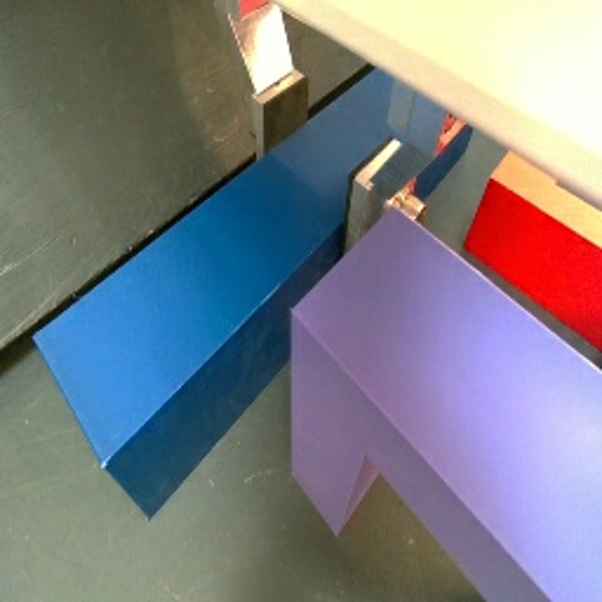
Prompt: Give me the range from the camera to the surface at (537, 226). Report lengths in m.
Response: 0.137 metres.

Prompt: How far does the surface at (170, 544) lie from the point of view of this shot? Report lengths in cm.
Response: 10.8 centimetres.

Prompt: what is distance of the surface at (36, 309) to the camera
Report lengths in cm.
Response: 13.1 centimetres.

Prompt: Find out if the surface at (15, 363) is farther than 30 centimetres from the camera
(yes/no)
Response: No.

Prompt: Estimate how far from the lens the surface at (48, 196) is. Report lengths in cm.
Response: 13.2 centimetres.

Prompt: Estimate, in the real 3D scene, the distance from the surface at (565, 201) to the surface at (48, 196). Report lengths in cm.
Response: 19.1 centimetres.

